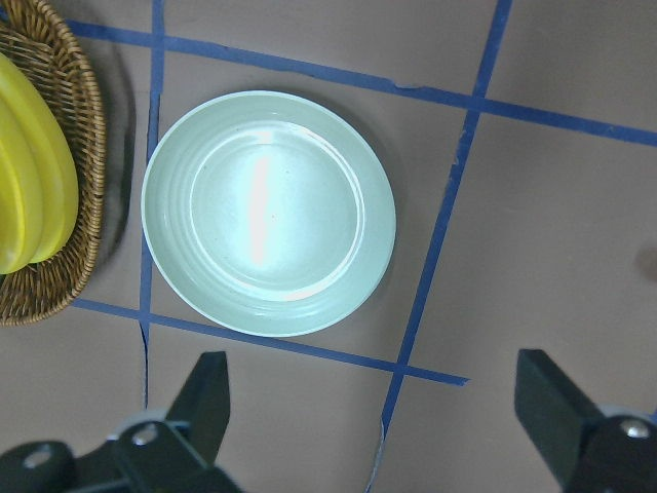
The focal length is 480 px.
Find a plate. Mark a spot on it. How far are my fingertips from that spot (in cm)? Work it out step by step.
Where the fingertips would meet: at (370, 361), depth ≈ 15.9 cm
Plate: at (268, 205), depth ≈ 38.7 cm
Ahead = object depth - fingertip depth = 38.7 - 15.9 = 22.8 cm
Right of the fingertips ≈ -6.6 cm
Down from the fingertips ≈ -7.0 cm
Distance = sqrt(ahead^2 + right^2 + down^2) = sqrt(22.8^2 + (-6.6)^2 + (-7.0)^2) = 24.7 cm
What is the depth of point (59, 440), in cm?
50.4
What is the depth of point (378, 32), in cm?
34.1
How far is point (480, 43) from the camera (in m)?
0.338
